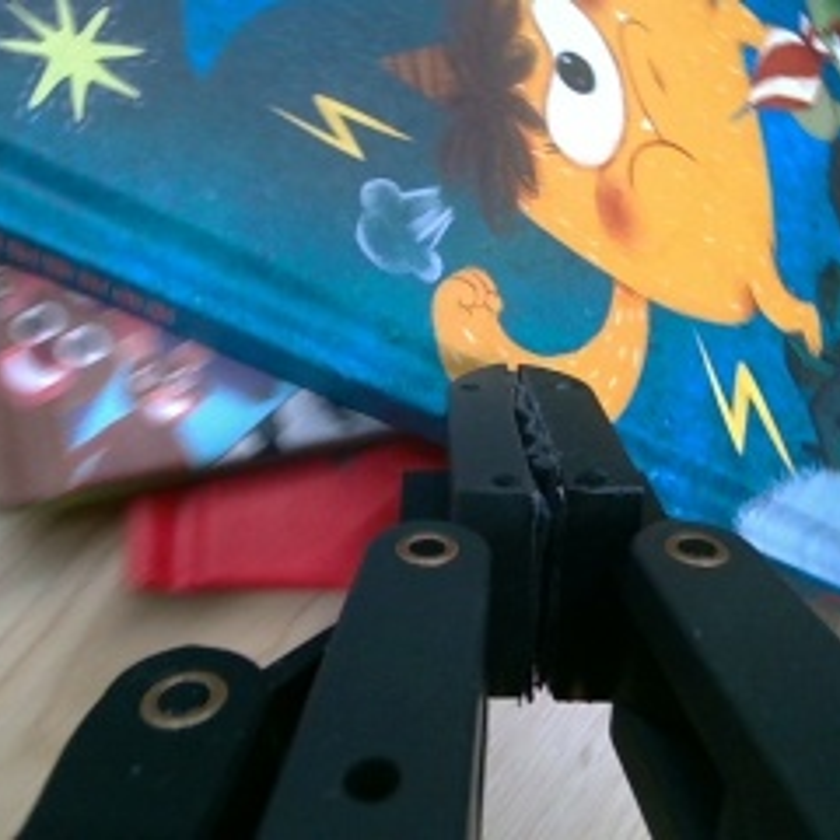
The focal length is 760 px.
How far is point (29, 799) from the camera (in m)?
0.096
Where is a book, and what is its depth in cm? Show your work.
Location: (113, 411)
Endpoints: (92, 494), (162, 330)
Apparent span = sqrt((162 - 92)^2 + (494 - 330)^2) = 178 px
Physical span: about 2.3 cm
Depth = focal length * physical span / apparent span = 760 * 2.3 / 178 = 9.8 cm
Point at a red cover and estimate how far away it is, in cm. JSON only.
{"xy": [264, 530], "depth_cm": 10.8}
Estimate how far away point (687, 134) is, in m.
0.150
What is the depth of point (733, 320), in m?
0.140
